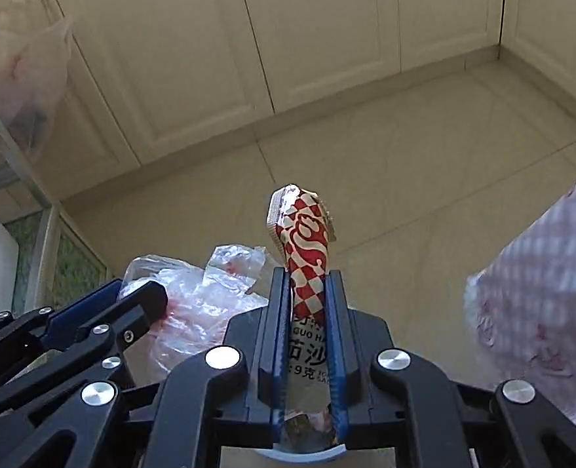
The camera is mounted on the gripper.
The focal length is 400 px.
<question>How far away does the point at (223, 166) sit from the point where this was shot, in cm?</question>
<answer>I'd estimate 119.0 cm.</answer>
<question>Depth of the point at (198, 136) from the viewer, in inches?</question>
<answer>I'd estimate 44.6 in.</answer>
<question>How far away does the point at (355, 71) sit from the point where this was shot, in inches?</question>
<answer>44.4 in or so.</answer>
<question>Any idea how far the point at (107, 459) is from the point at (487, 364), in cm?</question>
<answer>Around 45.4 cm, point to point.</answer>
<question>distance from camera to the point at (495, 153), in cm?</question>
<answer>Close to 101.5 cm.</answer>
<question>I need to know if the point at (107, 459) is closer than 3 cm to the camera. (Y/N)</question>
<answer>N</answer>
